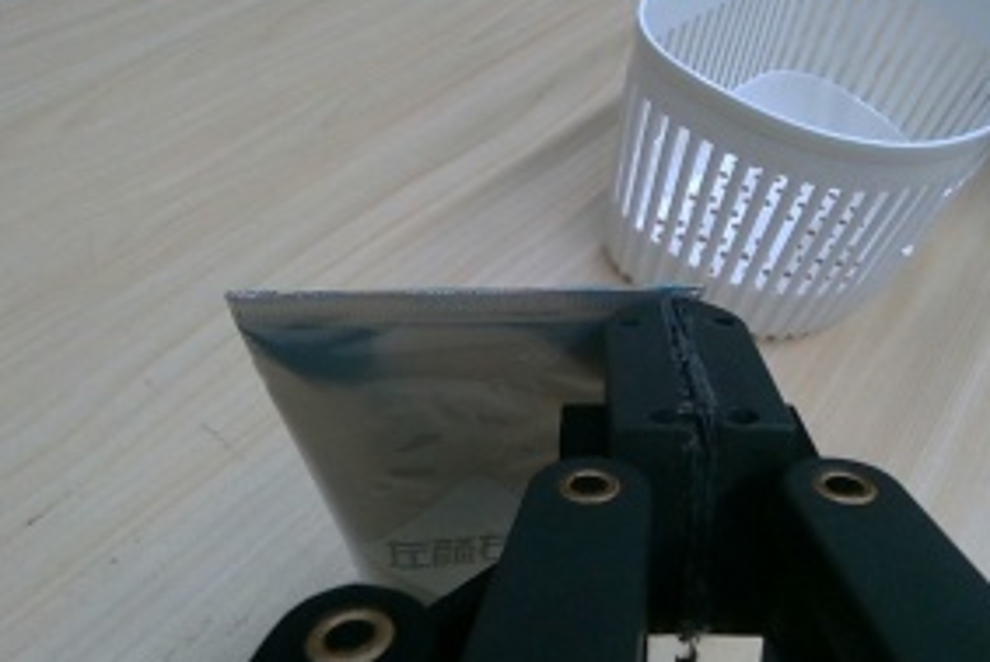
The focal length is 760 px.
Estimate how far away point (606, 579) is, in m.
0.060
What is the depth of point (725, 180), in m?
0.239
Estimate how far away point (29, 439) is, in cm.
22.2
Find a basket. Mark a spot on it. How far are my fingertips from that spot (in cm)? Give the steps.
Where the fingertips would meet: at (666, 362), depth ≈ 11.4 cm
Basket: at (834, 68), depth ≈ 34.8 cm
Forward = object depth − fingertip depth = 34.8 − 11.4 = 23.4 cm
Right of the fingertips ≈ 9.7 cm
Down from the fingertips ≈ -11.9 cm
Total distance = √(forward² + right² + down²) = √(23.4² + 9.7² + (-11.9)²) = 28.0 cm
